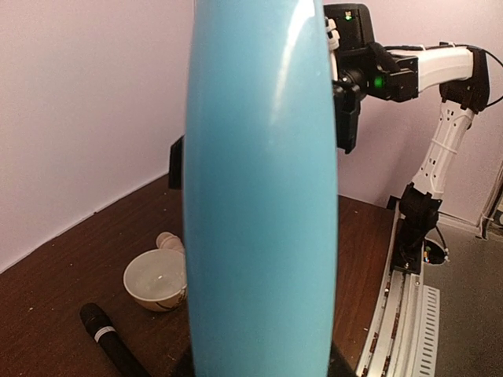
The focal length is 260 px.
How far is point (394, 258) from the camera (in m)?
0.51
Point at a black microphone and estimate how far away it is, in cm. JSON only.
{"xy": [97, 322], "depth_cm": 31.8}
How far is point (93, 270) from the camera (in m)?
0.46
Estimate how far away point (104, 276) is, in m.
0.45
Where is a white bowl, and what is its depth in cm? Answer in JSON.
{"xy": [154, 280], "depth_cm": 42.9}
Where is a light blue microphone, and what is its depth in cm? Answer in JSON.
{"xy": [261, 172], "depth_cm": 4.5}
